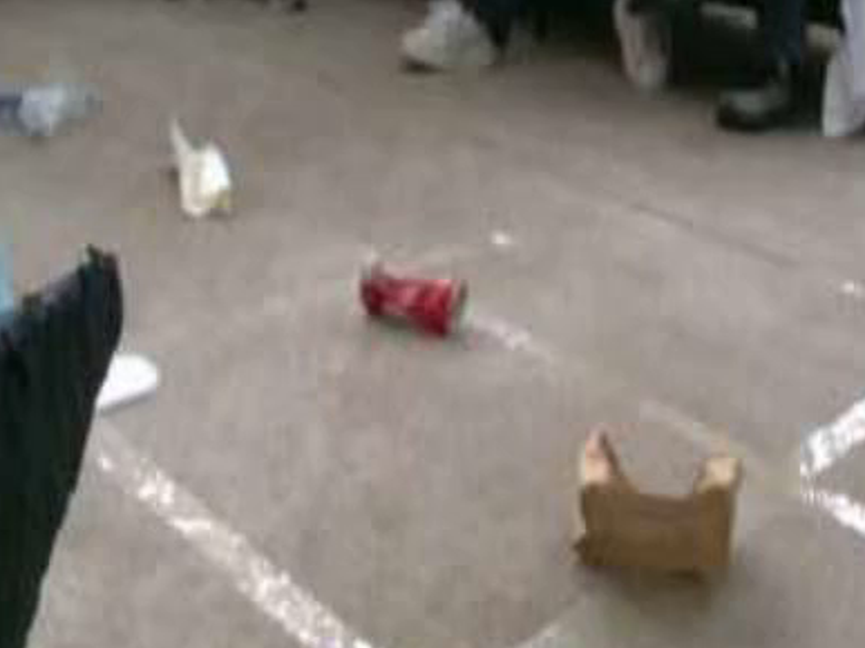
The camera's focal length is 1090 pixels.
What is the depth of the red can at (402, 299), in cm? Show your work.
True size ≈ 14.0 cm
Opposite edges: (356, 290), (463, 311)
Apparent size = √((463 − 356)² + (311 − 290)²) = 109 px
Distance = focal length × true size / apparent size = 1090 × 14.0 / 109 = 140.0 cm
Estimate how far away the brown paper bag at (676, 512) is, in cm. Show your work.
True size ≈ 13.6 cm
Opposite edges: (578, 497), (733, 521)
Apparent size = √((733 − 578)² + (521 − 497)²) = 157 px
Distance = focal length × true size / apparent size = 1090 × 13.6 / 157 = 94.4 cm
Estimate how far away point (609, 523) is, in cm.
96.9
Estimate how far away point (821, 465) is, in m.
1.20
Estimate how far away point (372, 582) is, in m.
0.93
